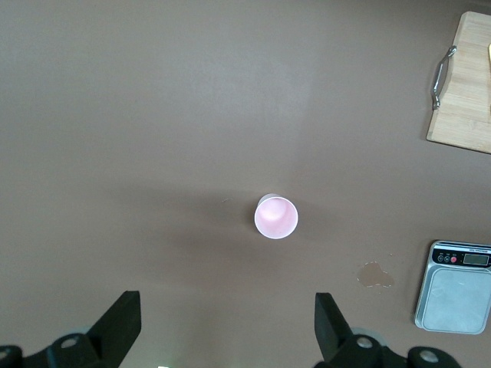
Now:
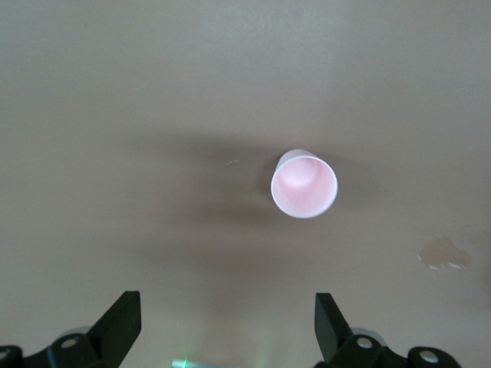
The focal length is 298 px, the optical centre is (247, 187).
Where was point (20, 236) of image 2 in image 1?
[49, 248]
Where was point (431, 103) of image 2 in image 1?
[360, 168]
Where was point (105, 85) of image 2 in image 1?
[141, 139]
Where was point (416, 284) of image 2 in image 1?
[356, 300]
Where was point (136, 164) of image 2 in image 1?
[155, 196]
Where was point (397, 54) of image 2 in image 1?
[338, 136]
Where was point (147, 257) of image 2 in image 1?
[152, 270]
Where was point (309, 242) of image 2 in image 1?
[278, 263]
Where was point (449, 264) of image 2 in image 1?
[378, 284]
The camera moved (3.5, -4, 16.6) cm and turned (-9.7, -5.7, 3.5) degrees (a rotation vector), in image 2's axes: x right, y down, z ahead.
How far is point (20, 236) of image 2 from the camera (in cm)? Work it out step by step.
Match in image 1: (49, 248)
Lens distortion: small
Corrected for the turn = (49, 248) rotated by (9.7, 5.7, -3.5) degrees = (95, 205)
Parallax in x = 95 - 20 = 75 px
Pixels from centre = 95 - 247 = -152 px
Depth = (focal length * move right - pixels from centre * move ahead) / parallax = (298 * 3.5 - (-152) * 16.6) / 75 = (1043 - (-2523.2)) / 75 = 3566.2 / 75 = 47.5 cm
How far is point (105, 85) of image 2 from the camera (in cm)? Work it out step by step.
Match in image 1: (141, 139)
Lens distortion: small
Corrected for the turn = (141, 139) rotated by (9.7, 5.7, -3.5) degrees = (166, 93)
Parallax in x = 166 - 105 = 61 px
Pixels from centre = 166 - 247 = -81 px
Depth = (focal length * move right - pixels from centre * move ahead) / parallax = (298 * 3.5 - (-81) * 16.6) / 61 = (1043 - (-1344.6)) / 61 = 2387.6 / 61 = 39.1 cm
